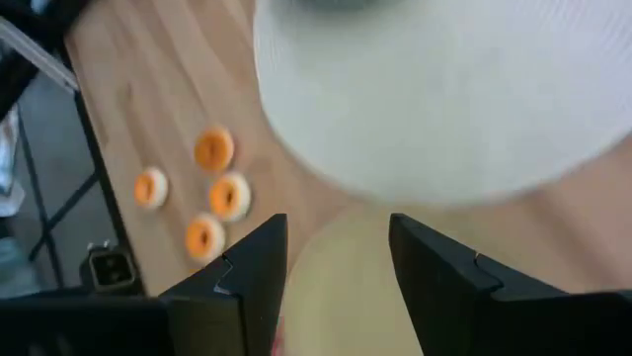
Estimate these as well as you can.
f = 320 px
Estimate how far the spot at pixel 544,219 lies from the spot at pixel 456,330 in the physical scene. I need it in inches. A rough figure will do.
The 3D distance between the spot at pixel 456,330 and the spot at pixel 544,219 comes to 8 in.
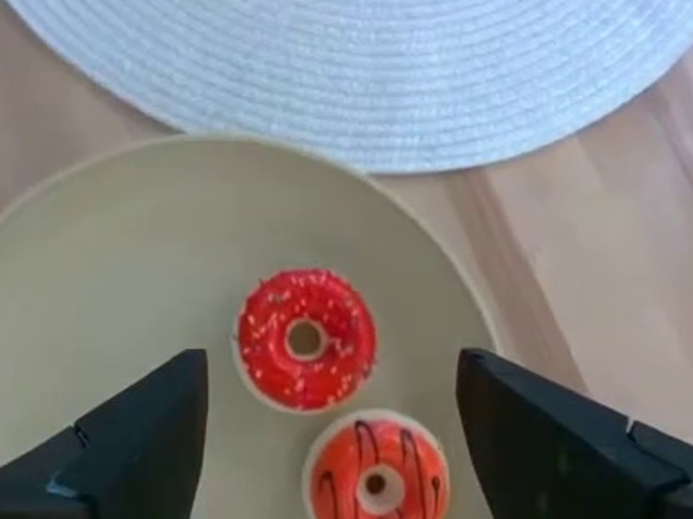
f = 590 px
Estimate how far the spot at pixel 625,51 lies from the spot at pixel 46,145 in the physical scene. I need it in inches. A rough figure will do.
The 3D distance between the spot at pixel 46,145 and the spot at pixel 625,51 comes to 9 in.
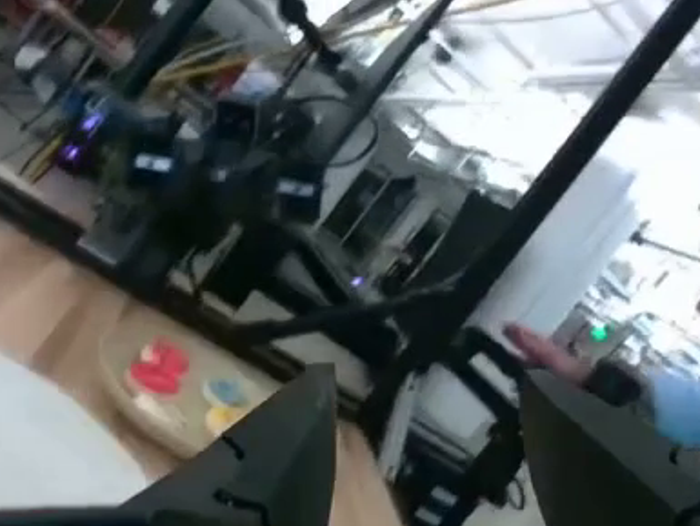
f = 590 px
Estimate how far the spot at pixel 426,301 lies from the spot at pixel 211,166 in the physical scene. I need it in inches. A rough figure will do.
The 3D distance between the spot at pixel 211,166 and the spot at pixel 426,301 comes to 14 in.
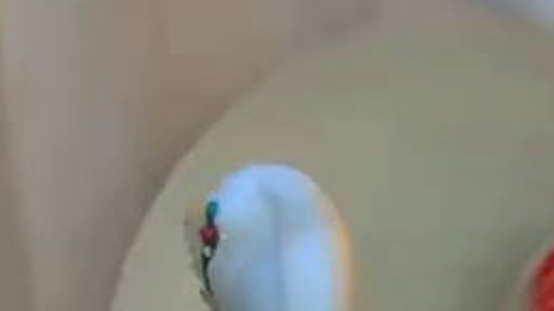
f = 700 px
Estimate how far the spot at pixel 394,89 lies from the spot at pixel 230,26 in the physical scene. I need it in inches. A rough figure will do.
The 3D distance between the spot at pixel 230,26 and the spot at pixel 394,89 comes to 2 in.
